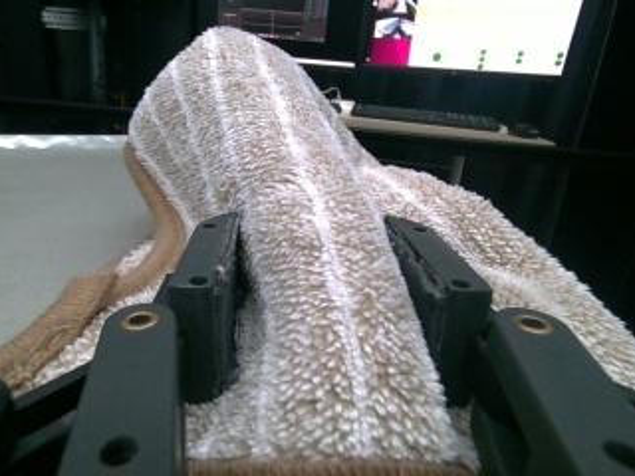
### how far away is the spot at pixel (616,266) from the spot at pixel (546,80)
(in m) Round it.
0.59

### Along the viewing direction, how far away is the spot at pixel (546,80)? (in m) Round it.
1.35

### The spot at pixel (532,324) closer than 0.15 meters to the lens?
yes

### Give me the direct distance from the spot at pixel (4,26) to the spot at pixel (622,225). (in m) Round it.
1.75

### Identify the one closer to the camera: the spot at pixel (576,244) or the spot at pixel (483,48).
spot at pixel (576,244)

